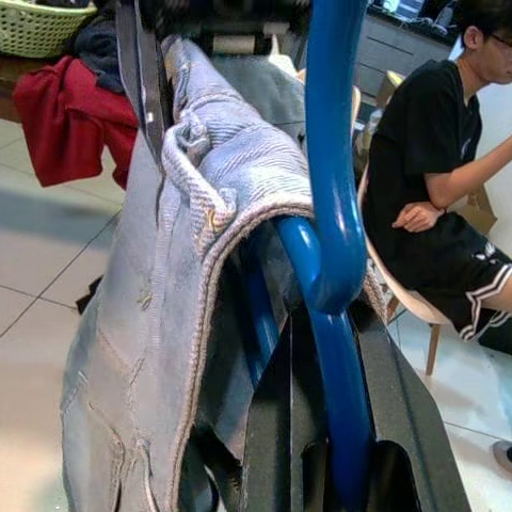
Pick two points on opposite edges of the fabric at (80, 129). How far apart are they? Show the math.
Physical size ≈ 19.7 cm
Edge pixels: (61, 60), (94, 175)
Size in the image = √((94 − 61)² + (175 − 60)²) = 120 px
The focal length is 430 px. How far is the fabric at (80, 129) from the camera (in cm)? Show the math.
Depth = focal length × physical size ÷ size in the image = 430 × 19.7 ÷ 120 = 70.6 cm
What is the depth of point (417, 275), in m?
1.04
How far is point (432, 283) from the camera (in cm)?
102.8
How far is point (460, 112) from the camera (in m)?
1.04
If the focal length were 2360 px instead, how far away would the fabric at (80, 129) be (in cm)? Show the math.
Depth = focal length × physical size ÷ size in the image = 2360 × 19.7 ÷ 120 = 387.4 cm
